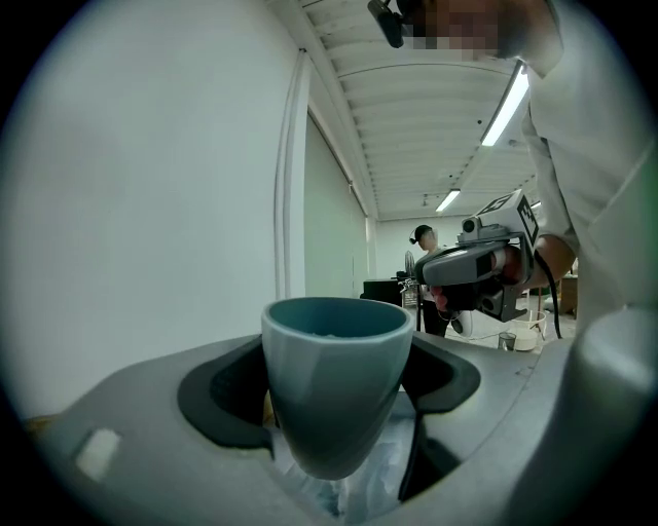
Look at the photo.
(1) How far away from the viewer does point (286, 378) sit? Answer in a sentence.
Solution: Seen from the camera, point (286, 378) lies at a depth of 0.07 meters.
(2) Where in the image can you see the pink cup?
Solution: I don't see the pink cup anywhere in the frame.
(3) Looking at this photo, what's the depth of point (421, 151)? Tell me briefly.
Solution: The depth at point (421, 151) is 1.85 meters.
